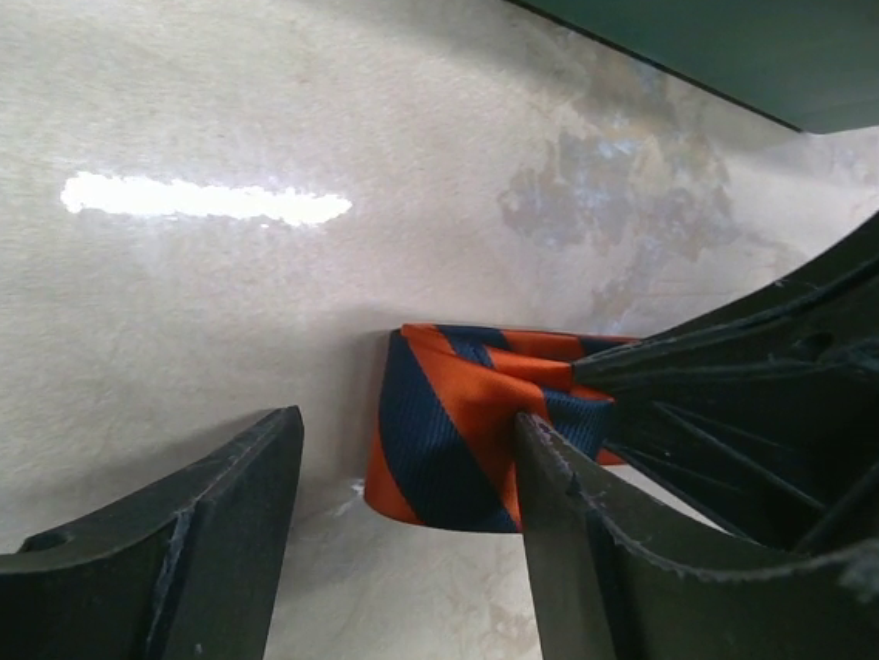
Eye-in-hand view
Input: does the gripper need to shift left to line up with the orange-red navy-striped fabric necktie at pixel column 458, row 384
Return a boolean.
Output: false
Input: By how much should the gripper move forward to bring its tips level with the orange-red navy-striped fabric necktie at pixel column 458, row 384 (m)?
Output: 0.007 metres
